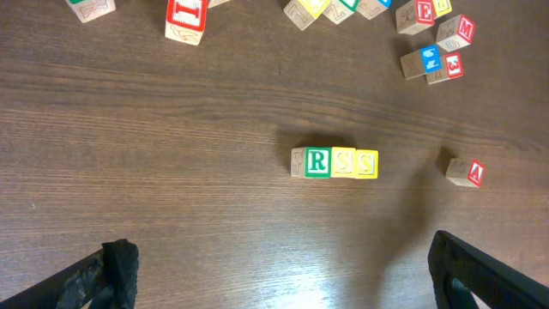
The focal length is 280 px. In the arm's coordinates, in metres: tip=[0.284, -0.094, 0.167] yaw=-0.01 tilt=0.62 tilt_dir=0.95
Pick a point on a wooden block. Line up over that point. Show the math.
Wooden block: at (466, 172)
Where the gripper would land: (200, 197)
Offset right in the image ≈ 0.343 m
Offset up in the image ≈ 0.025 m
Image right, in the arm's axes = (cos(yaw), sin(yaw)) = (cos(-0.01), sin(-0.01)) = (1.000, -0.010)
Image up, in the arm's axes = (-sin(yaw), cos(yaw)) = (0.010, 1.000)
Move = offset right × image right + offset up × image up = 0.343 × (1.000, -0.010) + 0.025 × (0.010, 1.000) = (0.343, 0.022) m
Target = tip + move = (0.284, -0.094) + (0.343, 0.022) = (0.627, -0.072) m
Distance to move = √(0.343² + 0.022²) = 0.344 m
Already lined up (within 0.02 m)? 0.344 ≥ 0.02, so no
